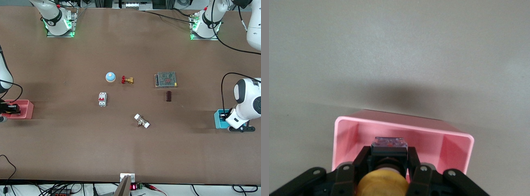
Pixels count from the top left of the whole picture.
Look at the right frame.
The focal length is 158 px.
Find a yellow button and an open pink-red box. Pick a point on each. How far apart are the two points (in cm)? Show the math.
Yellow button: pixel (382, 186), depth ≈ 10.3 cm
Open pink-red box: pixel (400, 125), depth ≈ 16.5 cm
Offset in the image plane ≈ 3.2 cm
Depth offset = 16.5 - 10.3 = 6.2 cm
Straight-line distance = sqrt(offset in the image plane^2 + depth offset^2) = sqrt(3.2^2 + 6.2^2) = 7.0 cm
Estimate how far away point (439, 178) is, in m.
0.110
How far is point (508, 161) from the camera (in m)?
0.244
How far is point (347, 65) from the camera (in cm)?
21.9
